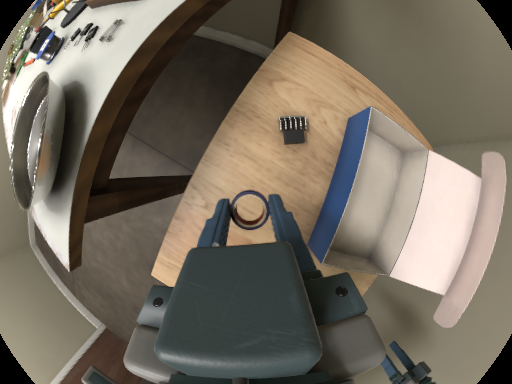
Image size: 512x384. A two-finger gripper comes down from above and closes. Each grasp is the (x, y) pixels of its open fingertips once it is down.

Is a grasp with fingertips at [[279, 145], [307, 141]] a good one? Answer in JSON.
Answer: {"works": true}

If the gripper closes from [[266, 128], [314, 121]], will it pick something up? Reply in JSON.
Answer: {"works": true}

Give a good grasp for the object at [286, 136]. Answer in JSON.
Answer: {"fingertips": [[271, 131], [311, 130]]}

